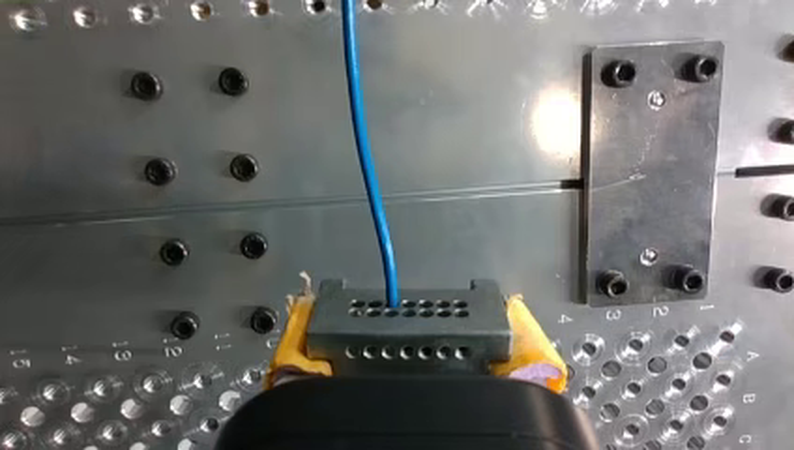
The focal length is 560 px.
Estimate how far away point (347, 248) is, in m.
0.222
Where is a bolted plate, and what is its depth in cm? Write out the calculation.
Position in the image: (650, 173)
Opposite edges: (647, 302), (654, 43)
Size in the image = √((654 − 647)² + (302 − 43)²) = 259 px
Actual size ≈ 9.9 cm
Depth = focal length × actual size ÷ size in the image = 560 × 9.9 ÷ 259 = 21.4 cm
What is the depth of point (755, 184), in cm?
22.5
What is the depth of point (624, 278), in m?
0.223
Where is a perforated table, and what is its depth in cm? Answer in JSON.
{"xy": [92, 233], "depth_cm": 21.4}
